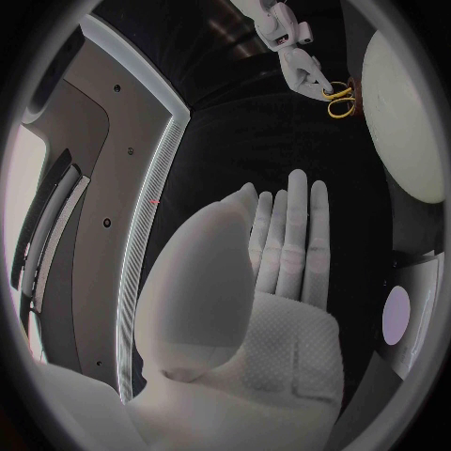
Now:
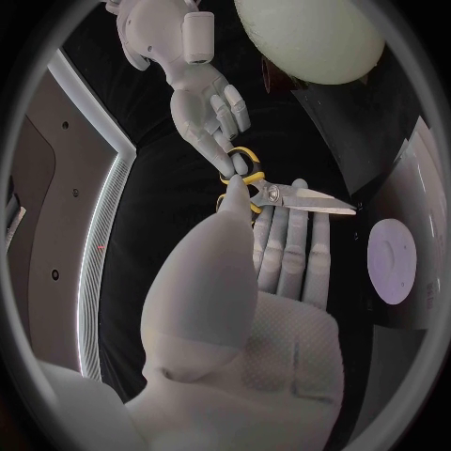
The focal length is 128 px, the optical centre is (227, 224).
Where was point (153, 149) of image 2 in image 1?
[209, 115]
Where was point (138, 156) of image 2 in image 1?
[192, 119]
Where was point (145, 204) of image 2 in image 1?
[200, 169]
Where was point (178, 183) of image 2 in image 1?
[237, 157]
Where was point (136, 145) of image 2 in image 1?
[190, 108]
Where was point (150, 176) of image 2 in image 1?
[207, 142]
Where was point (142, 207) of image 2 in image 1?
[197, 171]
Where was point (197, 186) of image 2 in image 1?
[257, 166]
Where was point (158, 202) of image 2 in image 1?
[215, 171]
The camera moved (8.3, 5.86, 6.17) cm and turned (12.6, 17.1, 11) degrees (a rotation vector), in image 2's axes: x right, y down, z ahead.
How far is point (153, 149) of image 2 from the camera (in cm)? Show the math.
Same point in image 1: (209, 115)
Lens distortion: too large to triangulate
Depth ≈ 113.2 cm
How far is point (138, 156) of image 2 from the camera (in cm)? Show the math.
Same point in image 1: (192, 119)
Lens distortion: too large to triangulate
Depth ≈ 125.9 cm
